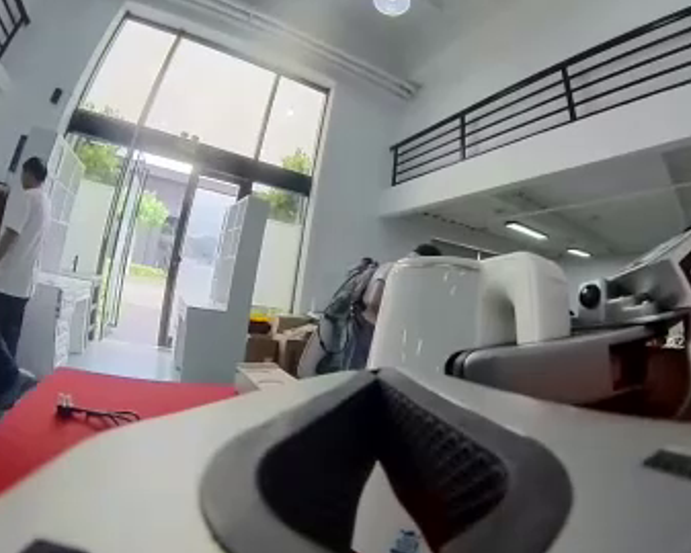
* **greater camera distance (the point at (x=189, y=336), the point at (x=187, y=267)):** point at (x=187, y=267)
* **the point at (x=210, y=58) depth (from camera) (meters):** 2.86
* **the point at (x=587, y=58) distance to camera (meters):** 1.80
